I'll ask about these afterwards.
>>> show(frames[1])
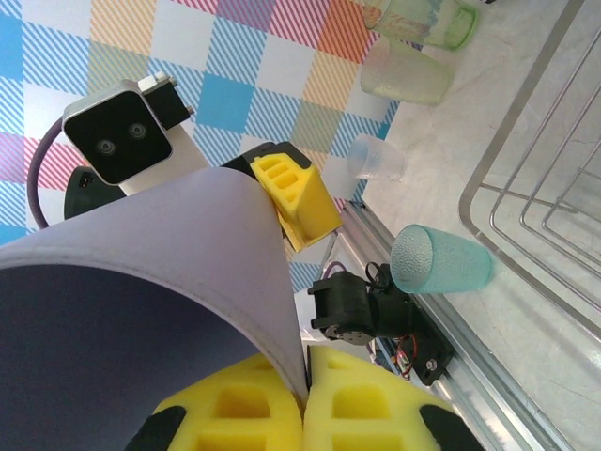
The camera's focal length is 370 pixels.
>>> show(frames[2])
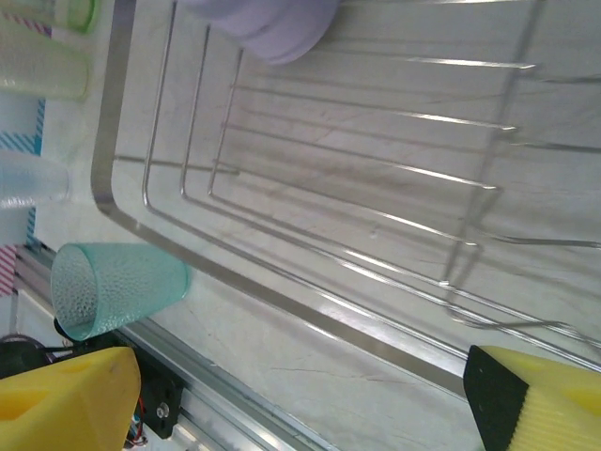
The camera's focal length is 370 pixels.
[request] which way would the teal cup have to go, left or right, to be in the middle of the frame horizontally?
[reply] right
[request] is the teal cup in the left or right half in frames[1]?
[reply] right
